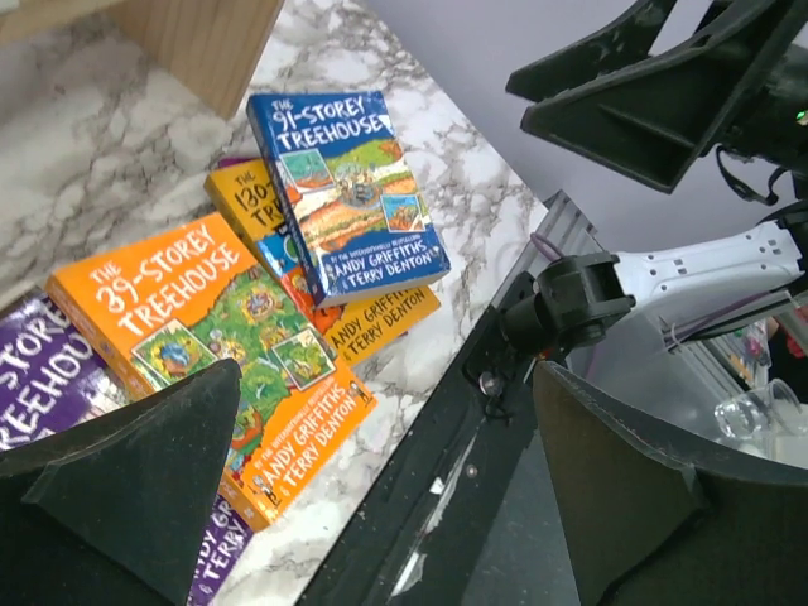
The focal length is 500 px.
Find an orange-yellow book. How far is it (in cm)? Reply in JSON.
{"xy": [181, 299], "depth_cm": 33.0}
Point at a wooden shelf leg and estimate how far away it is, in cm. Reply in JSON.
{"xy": [208, 43], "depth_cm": 43.4}
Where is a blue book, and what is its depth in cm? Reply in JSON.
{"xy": [366, 239], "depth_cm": 43.1}
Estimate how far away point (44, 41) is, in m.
0.41
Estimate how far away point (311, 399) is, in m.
0.36
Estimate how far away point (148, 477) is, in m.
0.10
